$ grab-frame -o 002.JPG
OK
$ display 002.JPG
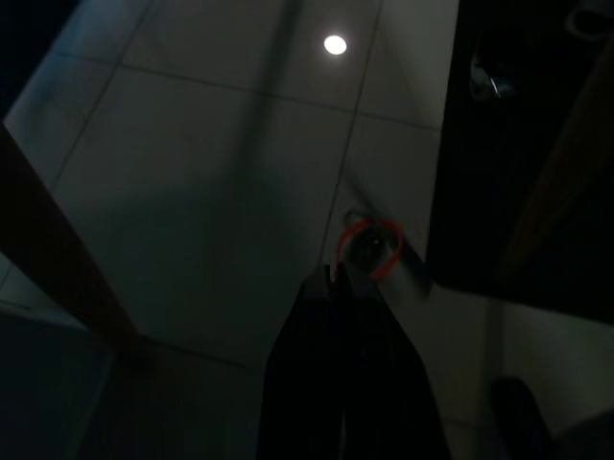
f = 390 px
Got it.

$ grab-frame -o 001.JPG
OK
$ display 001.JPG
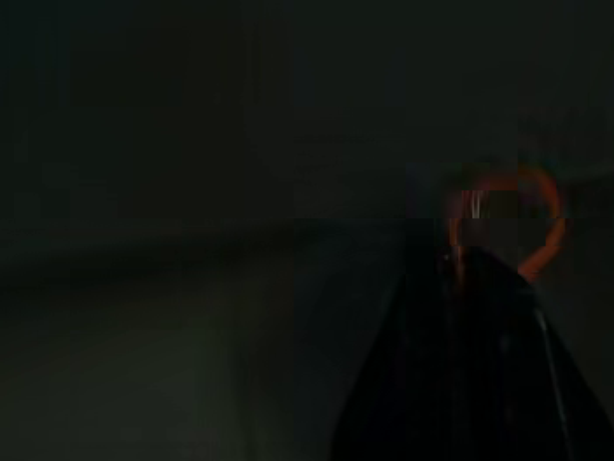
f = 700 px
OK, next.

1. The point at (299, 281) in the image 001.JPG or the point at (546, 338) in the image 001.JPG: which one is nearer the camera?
Should be the point at (546, 338) in the image 001.JPG.
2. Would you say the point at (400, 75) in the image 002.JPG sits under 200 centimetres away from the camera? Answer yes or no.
Yes.
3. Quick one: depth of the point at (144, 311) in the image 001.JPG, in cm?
Maybe 89 centimetres.
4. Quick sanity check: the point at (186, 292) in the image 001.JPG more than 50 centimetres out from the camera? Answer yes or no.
Yes.
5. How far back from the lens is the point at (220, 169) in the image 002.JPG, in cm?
That's 82 centimetres.
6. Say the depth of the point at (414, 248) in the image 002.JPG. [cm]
About 75 centimetres.
